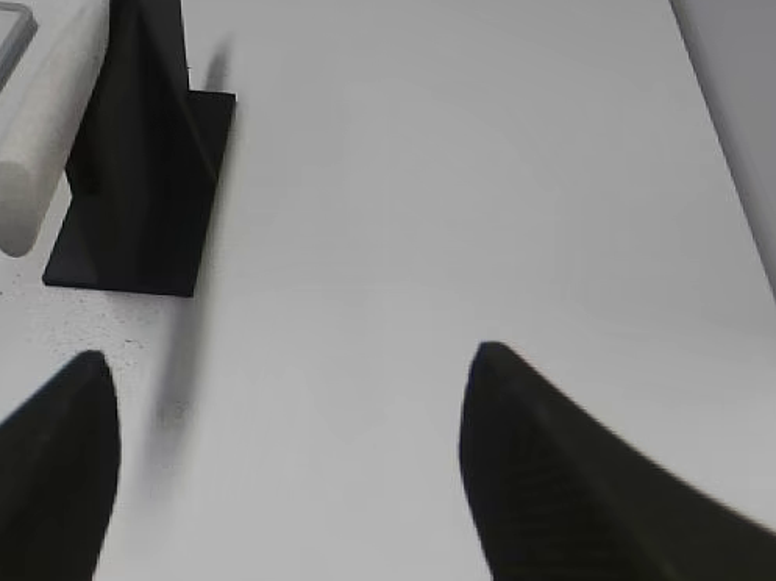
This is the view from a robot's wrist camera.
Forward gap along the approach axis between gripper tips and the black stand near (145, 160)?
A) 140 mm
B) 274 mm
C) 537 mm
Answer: B) 274 mm
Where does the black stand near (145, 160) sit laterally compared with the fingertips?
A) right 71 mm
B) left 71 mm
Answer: B) left 71 mm
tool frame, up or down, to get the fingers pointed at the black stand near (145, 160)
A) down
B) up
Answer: A) down
